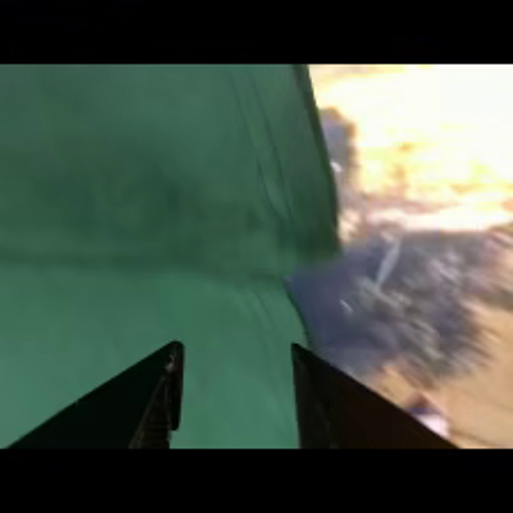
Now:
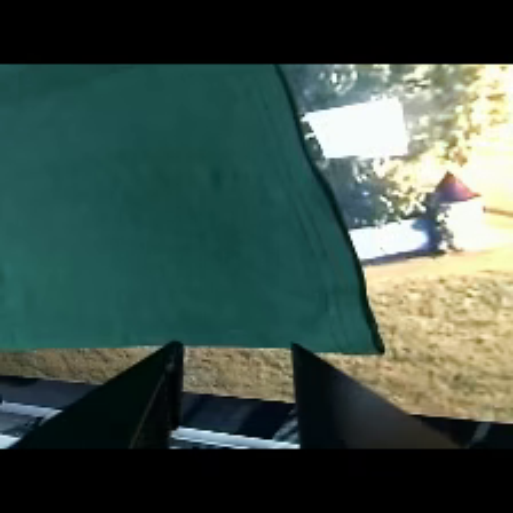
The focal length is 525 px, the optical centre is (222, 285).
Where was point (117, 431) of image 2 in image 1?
on the gripper
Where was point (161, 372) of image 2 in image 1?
on the gripper
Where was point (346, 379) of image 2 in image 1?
on the gripper
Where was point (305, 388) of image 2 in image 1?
on the gripper
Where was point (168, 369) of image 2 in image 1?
on the gripper
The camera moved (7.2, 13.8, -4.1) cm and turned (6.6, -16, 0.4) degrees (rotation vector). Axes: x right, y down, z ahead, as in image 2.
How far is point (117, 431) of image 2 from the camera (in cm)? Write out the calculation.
Same point in image 1: it moves with the camera, so can't triangulate
Depth by eye ≈ 10.8 cm
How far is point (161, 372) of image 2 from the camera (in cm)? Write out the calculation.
Same point in image 1: it moves with the camera, so can't triangulate
Depth by eye ≈ 13.9 cm
